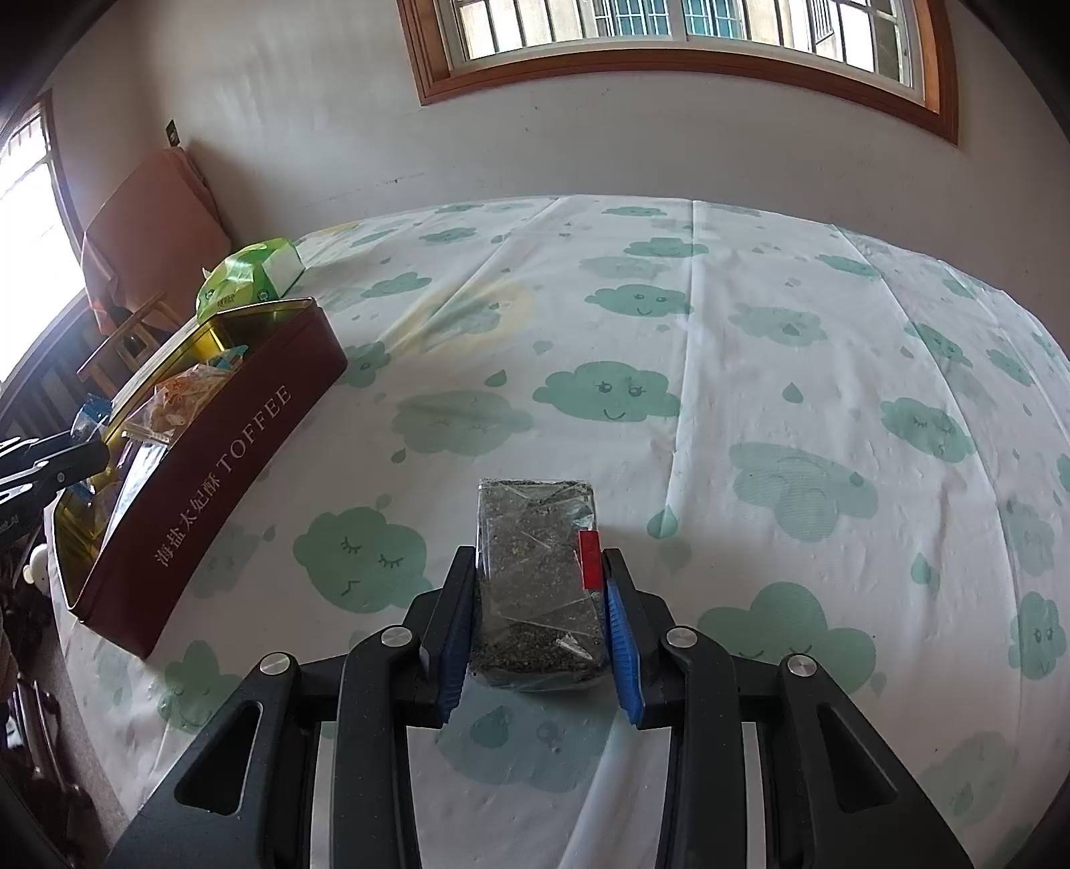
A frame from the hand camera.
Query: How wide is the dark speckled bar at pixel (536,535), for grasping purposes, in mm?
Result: Approx. 33mm.
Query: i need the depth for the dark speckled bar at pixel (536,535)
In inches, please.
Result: Approx. 4.5in.
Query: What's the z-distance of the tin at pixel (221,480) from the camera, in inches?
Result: Approx. 6.7in.
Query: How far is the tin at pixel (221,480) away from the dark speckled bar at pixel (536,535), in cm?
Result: Approx. 17.4cm.
